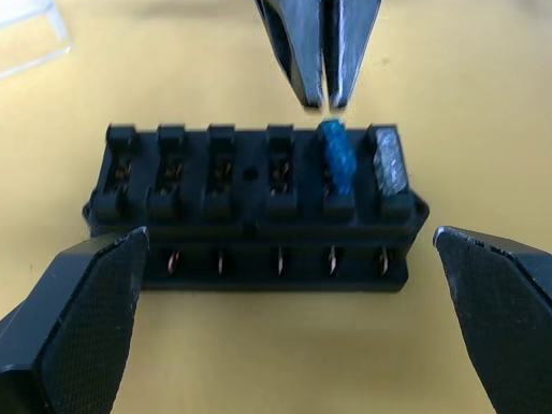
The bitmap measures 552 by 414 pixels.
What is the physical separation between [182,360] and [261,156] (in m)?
0.06

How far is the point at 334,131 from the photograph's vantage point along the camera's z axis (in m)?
0.12

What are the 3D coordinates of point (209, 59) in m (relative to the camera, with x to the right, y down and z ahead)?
(-0.029, -0.063, 0.178)

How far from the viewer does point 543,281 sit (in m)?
0.07

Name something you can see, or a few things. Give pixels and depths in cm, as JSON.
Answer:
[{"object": "grey fuse", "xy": [388, 160], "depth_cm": 11.9}, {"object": "blue fuse", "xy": [336, 154], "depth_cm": 11.7}]

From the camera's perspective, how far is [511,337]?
0.245 ft

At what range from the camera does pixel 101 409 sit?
0.07 metres

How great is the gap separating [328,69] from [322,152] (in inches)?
1.58

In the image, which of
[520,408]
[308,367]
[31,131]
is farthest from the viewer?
[31,131]

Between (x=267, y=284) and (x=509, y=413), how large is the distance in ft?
0.22

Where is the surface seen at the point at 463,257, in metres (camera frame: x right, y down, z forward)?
(0.040, 0.011, 0.091)

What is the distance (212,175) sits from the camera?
121 mm

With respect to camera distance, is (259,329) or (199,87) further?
(199,87)

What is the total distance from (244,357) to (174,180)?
5.4cm

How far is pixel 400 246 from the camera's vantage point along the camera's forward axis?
0.387 feet

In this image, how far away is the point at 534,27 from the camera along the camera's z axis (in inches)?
7.72

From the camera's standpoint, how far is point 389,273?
124 mm

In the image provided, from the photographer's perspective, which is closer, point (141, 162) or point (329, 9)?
point (329, 9)
